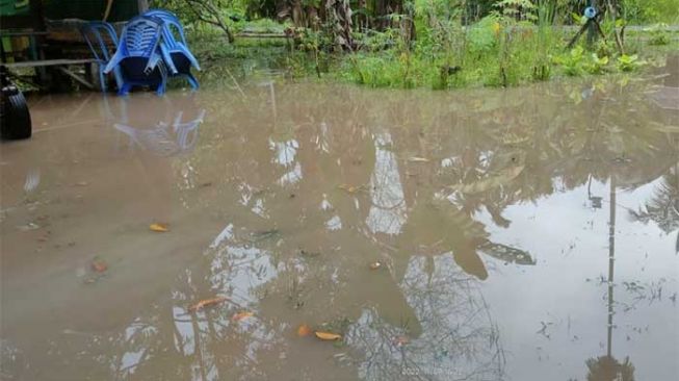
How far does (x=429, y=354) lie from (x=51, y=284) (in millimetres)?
1802

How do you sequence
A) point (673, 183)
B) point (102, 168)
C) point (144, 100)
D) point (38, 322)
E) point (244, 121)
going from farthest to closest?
1. point (144, 100)
2. point (244, 121)
3. point (102, 168)
4. point (673, 183)
5. point (38, 322)

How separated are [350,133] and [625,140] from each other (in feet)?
7.76

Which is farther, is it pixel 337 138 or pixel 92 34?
pixel 92 34

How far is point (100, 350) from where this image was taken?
94.9 inches

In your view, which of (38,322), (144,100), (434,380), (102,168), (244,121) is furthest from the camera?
(144,100)

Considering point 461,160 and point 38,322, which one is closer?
point 38,322

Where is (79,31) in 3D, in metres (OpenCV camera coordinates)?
(-3.97, -2.42, 9.52)

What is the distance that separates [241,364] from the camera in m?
2.32

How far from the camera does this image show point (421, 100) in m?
7.24

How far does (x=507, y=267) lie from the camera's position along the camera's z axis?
2.98 meters

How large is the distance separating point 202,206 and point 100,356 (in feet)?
5.33

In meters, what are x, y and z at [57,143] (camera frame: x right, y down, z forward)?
(-2.62, -0.44, 5.78)

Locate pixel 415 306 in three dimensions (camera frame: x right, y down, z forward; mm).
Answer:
(325, 496, 2664)

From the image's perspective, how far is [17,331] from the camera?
2547 mm

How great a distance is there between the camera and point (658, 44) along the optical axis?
12.7 metres

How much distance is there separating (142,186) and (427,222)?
2037 millimetres

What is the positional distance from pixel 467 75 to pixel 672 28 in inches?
356

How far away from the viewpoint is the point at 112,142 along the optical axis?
575cm

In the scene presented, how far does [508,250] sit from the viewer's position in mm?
3152

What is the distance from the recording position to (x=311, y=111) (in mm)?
6953

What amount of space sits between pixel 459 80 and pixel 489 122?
2073 mm

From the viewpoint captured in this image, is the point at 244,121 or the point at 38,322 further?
the point at 244,121
